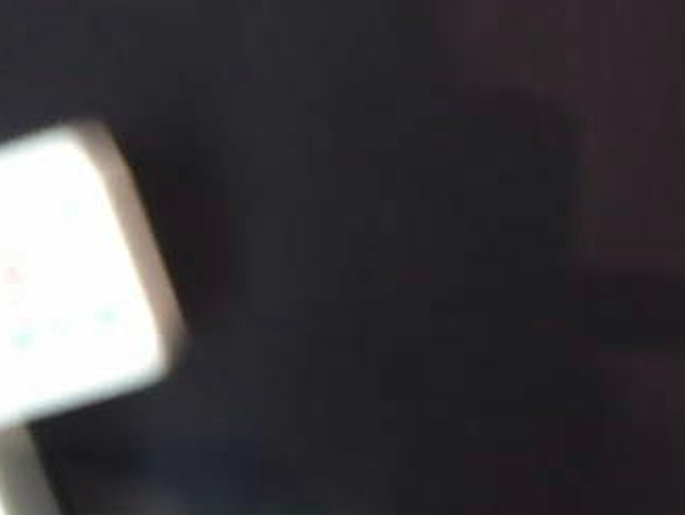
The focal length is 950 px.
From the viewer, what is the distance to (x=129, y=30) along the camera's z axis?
0.471ft

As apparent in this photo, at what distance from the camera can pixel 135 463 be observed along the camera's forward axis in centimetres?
15.5

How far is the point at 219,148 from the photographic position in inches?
5.76

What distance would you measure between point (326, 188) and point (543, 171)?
0.106ft

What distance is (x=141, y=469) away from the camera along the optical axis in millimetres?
155

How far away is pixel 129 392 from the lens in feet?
0.501

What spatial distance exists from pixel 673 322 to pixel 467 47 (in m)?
0.052

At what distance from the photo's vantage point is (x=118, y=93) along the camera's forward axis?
14.5 cm

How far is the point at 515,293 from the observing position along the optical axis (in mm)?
150

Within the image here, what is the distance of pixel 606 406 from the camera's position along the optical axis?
15.3 centimetres

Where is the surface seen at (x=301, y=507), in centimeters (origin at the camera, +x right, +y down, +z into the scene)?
(-0.7, 4.1, 15.6)

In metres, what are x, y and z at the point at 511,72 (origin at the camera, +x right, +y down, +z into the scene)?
(0.025, -0.027, 0.144)

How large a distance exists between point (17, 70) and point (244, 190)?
0.040m

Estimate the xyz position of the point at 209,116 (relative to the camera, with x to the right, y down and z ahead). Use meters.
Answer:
(-0.020, -0.022, 0.146)

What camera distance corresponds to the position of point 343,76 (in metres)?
0.145

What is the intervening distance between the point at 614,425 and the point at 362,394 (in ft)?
0.129

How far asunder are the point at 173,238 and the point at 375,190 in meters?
0.032
